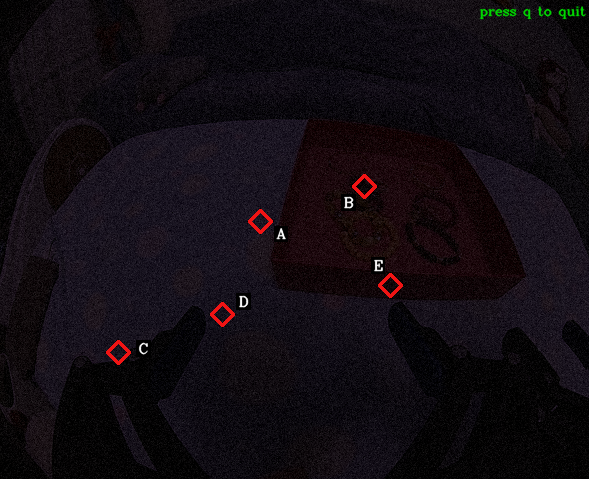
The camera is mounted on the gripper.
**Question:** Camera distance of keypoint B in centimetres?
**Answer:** 26.0 cm.

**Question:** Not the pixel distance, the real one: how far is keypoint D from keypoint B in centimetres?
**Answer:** 21.1 cm.

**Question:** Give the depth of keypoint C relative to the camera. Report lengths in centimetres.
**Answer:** 15.0 cm.

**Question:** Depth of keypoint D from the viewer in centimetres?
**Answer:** 18.2 cm.

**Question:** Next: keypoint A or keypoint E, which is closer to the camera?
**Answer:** Keypoint E.

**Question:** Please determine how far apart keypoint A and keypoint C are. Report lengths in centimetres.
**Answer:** 21.0 cm.

